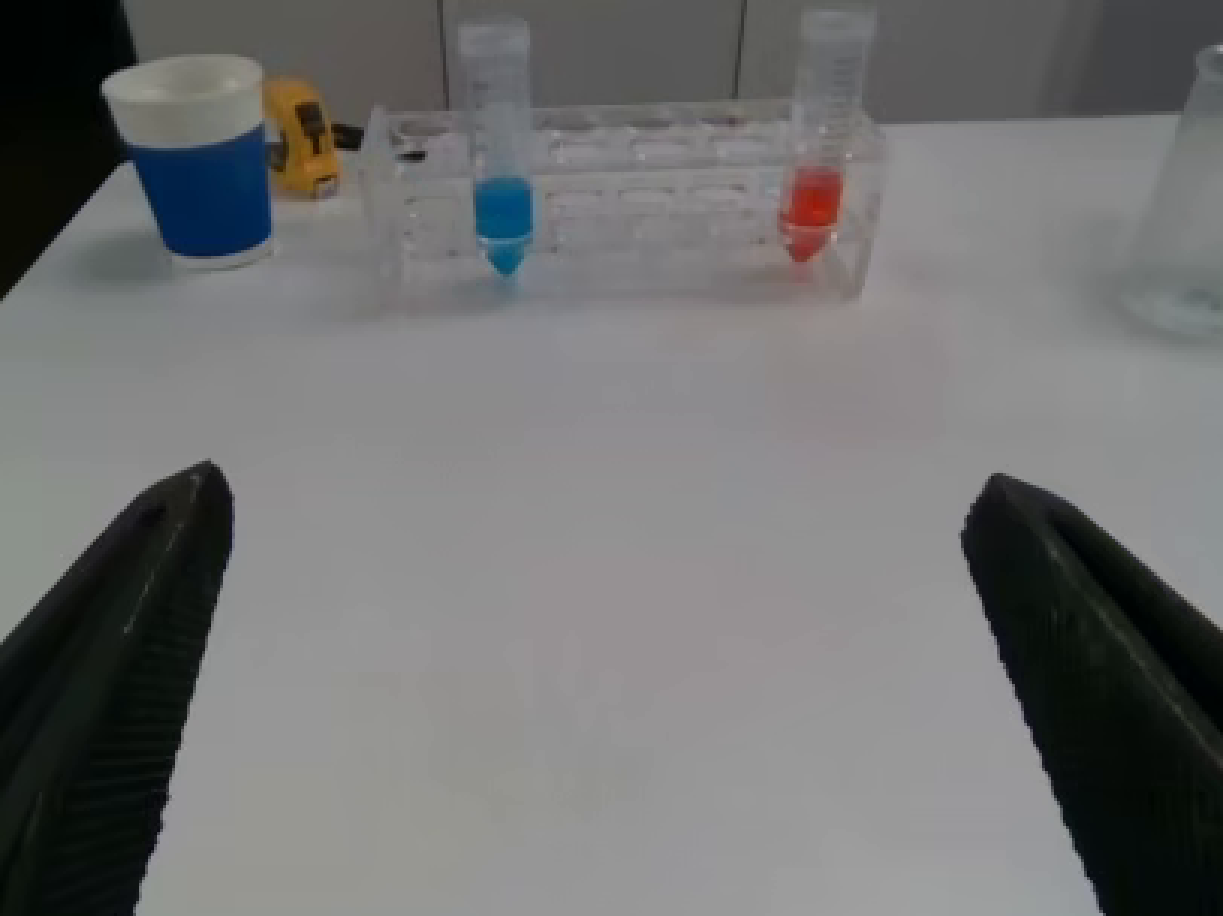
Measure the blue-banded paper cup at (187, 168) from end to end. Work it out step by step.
True size ≈ 10.6 cm
Endpoints: (180, 59), (195, 266)
Size in the image = √((195 − 180)² + (266 − 59)²) = 208 px
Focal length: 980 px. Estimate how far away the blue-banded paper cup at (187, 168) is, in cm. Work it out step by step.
Distance from the camera = focal length × true size / size in the image = 980 × 10.6 / 208 = 49.9 cm
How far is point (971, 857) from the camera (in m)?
0.240
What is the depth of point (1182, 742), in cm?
7.7
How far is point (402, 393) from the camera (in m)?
0.416
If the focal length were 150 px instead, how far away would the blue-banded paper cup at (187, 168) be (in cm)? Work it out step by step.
Distance from the camera = focal length × true size / size in the image = 150 × 10.6 / 208 = 7.6 cm
